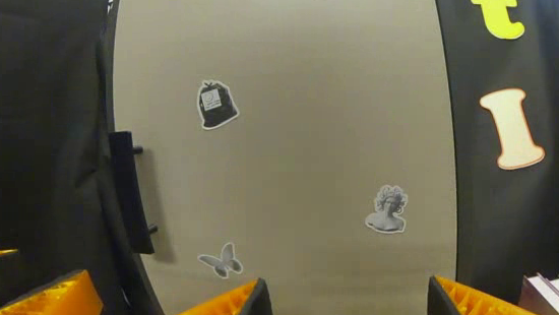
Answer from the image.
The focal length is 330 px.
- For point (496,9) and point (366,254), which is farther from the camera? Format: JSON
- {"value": "point (496,9)"}
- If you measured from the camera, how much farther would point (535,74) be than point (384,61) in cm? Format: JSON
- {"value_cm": 55.6}
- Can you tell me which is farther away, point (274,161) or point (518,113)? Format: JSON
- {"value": "point (518,113)"}
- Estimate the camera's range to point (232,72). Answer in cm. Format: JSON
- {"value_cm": 33.7}
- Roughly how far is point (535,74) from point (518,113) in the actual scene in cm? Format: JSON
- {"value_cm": 20.6}
